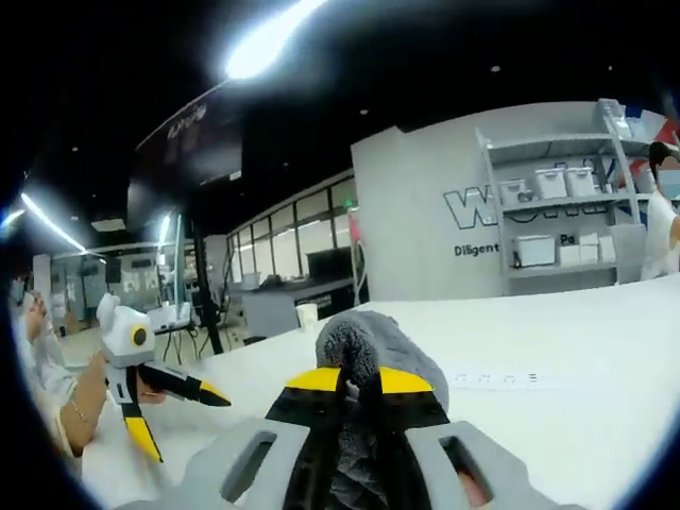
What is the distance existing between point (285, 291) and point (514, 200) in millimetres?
2386

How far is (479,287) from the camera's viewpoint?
2265mm

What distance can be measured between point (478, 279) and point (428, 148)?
169.6 cm

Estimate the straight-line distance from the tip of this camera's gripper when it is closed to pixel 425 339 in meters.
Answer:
0.455

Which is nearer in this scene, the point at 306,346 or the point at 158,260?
the point at 306,346

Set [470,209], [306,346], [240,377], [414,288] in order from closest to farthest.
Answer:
[240,377]
[306,346]
[470,209]
[414,288]

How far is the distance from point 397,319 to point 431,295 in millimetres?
2006

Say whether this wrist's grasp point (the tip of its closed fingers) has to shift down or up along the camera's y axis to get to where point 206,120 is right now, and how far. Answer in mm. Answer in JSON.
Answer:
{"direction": "up", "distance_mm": 458}

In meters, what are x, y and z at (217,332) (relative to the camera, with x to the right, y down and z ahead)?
(-0.428, 0.210, 0.596)

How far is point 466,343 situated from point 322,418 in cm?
49.2

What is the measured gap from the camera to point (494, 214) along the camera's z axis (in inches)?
82.31

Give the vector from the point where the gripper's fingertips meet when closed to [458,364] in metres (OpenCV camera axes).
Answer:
(0.190, 0.134, 0.239)

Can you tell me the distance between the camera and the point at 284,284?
273.2 cm

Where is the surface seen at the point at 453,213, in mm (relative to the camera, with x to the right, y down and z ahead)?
(1157, -607, 2374)

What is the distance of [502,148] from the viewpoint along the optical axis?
4.797ft

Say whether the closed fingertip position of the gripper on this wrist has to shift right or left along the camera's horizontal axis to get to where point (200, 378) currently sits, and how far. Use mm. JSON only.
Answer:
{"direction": "left", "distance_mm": 360}

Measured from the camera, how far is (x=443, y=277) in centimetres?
250.0

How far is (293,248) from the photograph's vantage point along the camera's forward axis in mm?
4714

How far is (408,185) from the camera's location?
257.0 centimetres

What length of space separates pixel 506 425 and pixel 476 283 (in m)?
2.437

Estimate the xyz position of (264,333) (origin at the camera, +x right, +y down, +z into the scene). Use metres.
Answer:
(-1.073, 0.817, 2.493)

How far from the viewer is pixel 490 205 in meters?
2.106

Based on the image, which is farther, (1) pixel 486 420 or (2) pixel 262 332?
(2) pixel 262 332

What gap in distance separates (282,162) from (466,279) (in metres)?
3.245

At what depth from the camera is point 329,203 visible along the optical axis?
4.047 meters

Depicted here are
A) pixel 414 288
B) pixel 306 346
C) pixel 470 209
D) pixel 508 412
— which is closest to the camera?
pixel 508 412
